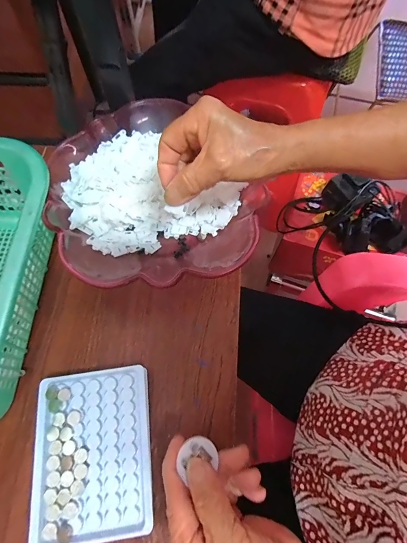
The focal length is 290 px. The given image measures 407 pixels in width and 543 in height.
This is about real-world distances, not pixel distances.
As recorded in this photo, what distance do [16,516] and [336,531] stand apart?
0.294 m

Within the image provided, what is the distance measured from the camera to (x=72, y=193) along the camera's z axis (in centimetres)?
34.0

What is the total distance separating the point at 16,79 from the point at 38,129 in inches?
2.62

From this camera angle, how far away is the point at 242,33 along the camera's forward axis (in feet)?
1.718

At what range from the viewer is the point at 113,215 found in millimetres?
339

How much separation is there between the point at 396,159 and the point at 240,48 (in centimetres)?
44.1

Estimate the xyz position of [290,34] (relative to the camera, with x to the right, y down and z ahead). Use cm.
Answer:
(14.4, -39.4, 49.0)

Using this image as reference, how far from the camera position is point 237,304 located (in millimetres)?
338

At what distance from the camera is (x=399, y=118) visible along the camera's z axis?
0.252 m

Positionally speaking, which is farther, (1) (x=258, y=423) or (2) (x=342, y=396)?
(1) (x=258, y=423)

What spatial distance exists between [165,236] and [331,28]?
1.518ft

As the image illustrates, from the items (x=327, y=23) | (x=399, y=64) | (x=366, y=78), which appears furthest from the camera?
(x=366, y=78)

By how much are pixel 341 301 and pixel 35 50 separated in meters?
0.545

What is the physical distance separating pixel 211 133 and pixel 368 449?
310 mm

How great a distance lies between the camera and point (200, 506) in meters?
0.198

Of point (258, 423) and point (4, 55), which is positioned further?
point (258, 423)

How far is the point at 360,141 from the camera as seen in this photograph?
247 mm

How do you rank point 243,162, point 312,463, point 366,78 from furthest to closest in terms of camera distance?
point 366,78 → point 312,463 → point 243,162

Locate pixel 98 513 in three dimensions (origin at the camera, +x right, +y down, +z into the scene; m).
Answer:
(-0.088, 0.201, 0.245)

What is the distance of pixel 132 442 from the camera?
0.868 feet

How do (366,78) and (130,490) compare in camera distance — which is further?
(366,78)

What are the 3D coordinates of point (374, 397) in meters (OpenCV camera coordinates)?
(0.169, 0.125, 0.291)

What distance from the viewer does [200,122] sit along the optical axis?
230mm
